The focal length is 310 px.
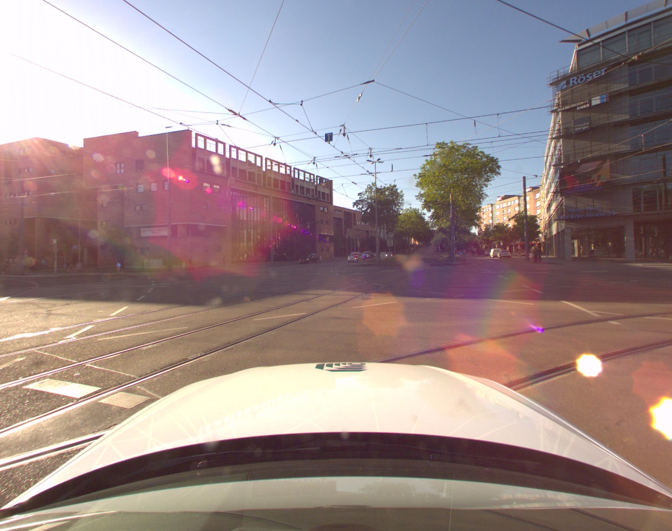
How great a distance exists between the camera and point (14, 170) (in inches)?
1979

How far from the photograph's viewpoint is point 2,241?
170ft

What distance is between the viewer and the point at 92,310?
9866 millimetres

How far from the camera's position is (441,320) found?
23.1 feet

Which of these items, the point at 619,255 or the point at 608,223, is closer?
the point at 608,223

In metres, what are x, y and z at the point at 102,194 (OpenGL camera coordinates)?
(-37.41, 11.26, -48.49)

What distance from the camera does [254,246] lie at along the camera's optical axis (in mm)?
53673

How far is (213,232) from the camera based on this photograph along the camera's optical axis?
50770 millimetres

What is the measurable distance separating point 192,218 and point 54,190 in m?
27.1

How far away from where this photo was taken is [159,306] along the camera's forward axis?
1046cm

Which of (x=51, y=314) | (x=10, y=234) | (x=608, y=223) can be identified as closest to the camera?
(x=51, y=314)

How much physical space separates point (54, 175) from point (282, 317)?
64.7m

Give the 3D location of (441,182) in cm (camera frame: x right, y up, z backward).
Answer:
(1588, 1238, -4556)

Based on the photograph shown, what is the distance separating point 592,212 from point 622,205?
2.82 m

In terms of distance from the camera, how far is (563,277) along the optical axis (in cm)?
1647

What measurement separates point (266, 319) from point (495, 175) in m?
49.9

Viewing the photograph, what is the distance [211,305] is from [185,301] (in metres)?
1.87

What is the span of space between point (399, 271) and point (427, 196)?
2466 cm

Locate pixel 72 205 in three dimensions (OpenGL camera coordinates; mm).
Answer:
(-45792, 10253, -52808)

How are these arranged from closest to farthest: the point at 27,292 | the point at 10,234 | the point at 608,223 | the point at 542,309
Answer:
the point at 542,309
the point at 27,292
the point at 608,223
the point at 10,234

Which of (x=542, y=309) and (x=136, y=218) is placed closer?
(x=542, y=309)

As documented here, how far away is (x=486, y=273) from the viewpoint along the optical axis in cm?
2044
